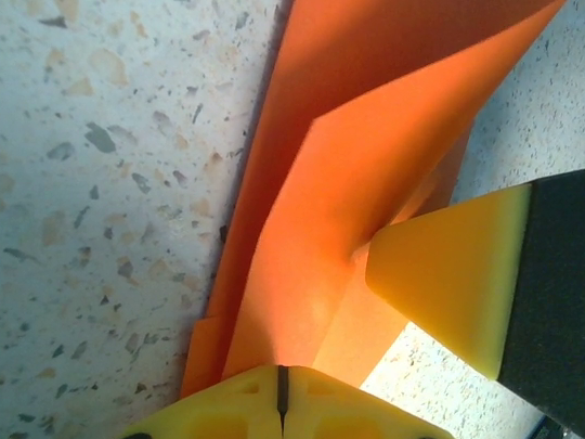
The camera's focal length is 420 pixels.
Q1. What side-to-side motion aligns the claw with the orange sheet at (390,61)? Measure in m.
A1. About 0.025 m to the right, I think.

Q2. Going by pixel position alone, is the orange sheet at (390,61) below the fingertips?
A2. No.

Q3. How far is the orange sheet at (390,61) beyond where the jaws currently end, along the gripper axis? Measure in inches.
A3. About 1.6 in, forward only.

